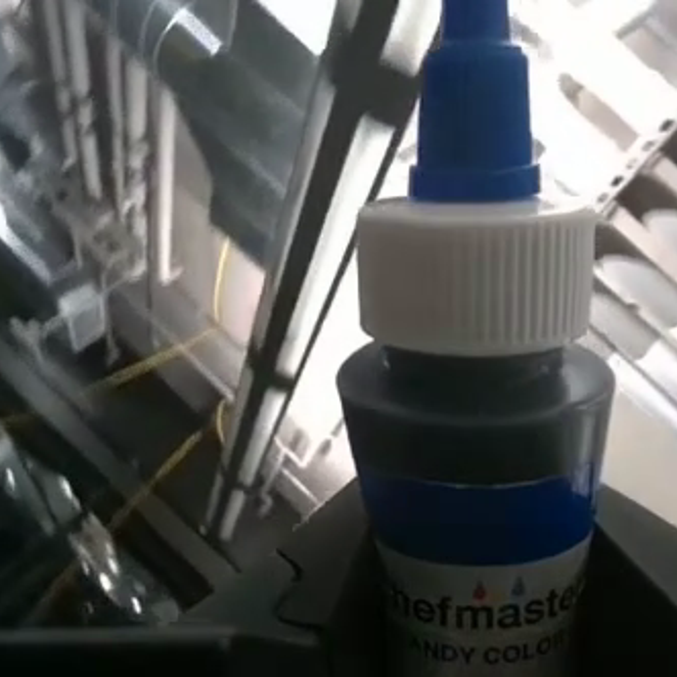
Facing the lens head-on, would the white ribbed cap seen at (473, 268) be off to your left or right? -> Left
Imagine arms parked at each side of the frame. Which arm, right or left, would need to stretch more to reach the blue cap seen at (477, 166)? -> Left
Which border of the image, left or right, is nearer to the white ribbed cap seen at (473, 268)? -> Right
